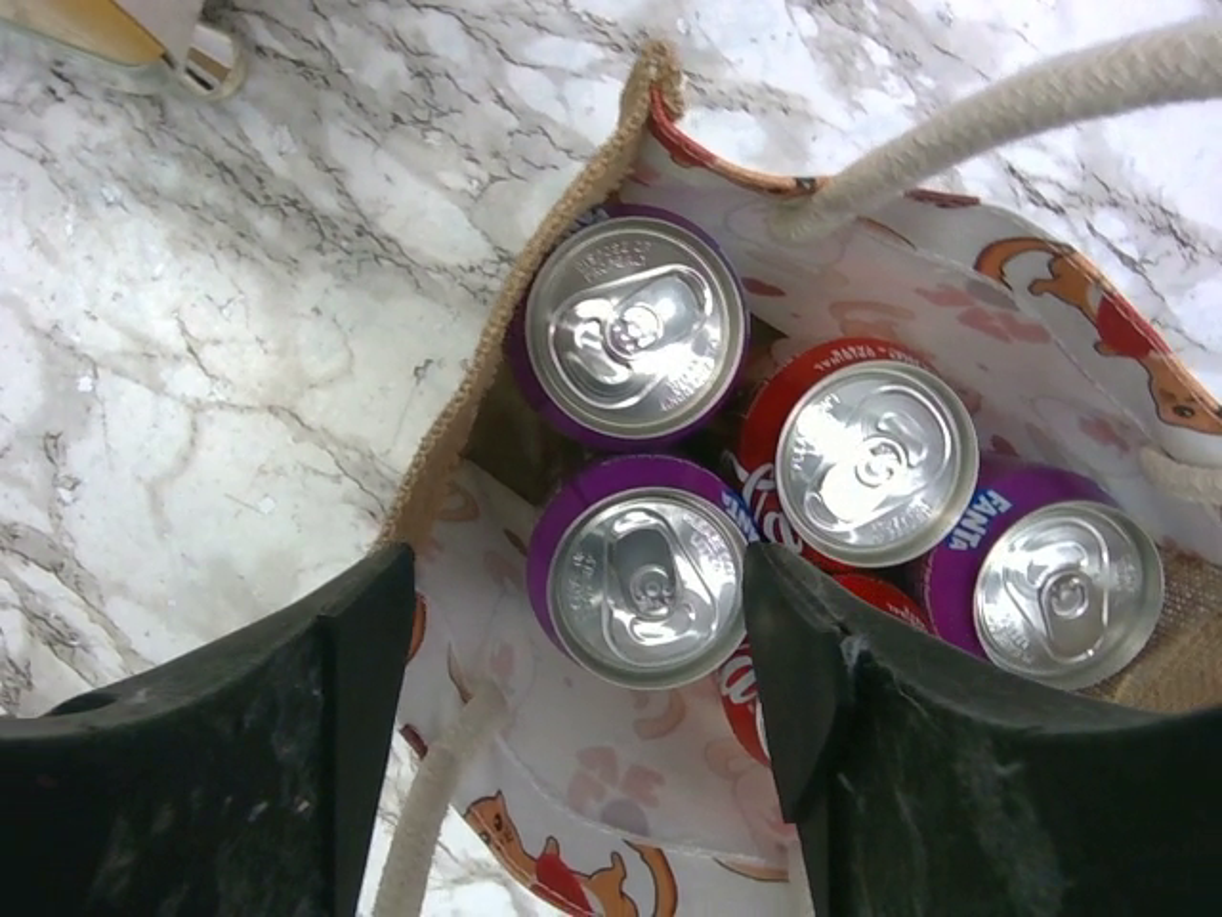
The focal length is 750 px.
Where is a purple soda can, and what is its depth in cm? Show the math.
Position in the image: (638, 545)
Edges: (623, 685), (654, 457)
Apparent size = √((654 - 623)² + (685 - 457)²) = 230 px
Physical size ≈ 6.1 cm
Distance = focal length × physical size / apparent size = 750 × 6.1 / 230 = 19.9 cm
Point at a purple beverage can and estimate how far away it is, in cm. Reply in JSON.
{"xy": [1041, 583], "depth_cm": 20.6}
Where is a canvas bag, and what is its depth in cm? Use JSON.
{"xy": [617, 801], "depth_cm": 22.1}
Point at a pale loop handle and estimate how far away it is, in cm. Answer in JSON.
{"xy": [413, 845], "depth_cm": 15.5}
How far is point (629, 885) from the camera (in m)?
0.20
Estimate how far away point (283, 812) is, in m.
0.08
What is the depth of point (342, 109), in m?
0.28
